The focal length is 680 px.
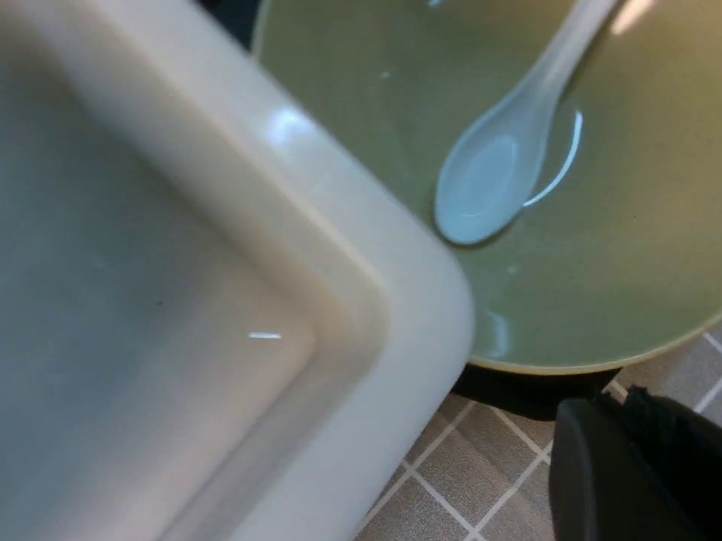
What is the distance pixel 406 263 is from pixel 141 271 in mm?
182

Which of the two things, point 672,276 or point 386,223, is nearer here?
point 386,223

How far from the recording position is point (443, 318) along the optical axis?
0.18 meters

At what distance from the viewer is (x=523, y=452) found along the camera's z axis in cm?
31.6

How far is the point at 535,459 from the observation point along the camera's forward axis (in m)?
0.32

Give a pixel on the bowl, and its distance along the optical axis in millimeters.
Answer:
(662, 225), 293 millimeters

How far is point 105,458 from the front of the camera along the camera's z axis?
31.2 centimetres

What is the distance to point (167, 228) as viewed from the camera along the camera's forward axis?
0.33 m

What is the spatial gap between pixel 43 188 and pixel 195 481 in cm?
15.7

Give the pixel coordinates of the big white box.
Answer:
(340, 241)

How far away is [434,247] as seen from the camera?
0.611ft

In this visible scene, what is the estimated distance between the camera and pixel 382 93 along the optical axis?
314 mm

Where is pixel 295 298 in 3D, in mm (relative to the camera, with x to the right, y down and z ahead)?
(-31, 13, 321)

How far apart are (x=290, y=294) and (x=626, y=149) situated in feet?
0.56

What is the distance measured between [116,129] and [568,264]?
0.22 m

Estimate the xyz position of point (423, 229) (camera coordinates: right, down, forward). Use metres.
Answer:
(0.017, -0.011, 0.187)

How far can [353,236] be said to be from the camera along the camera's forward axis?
0.606 feet

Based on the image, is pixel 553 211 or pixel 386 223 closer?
pixel 386 223
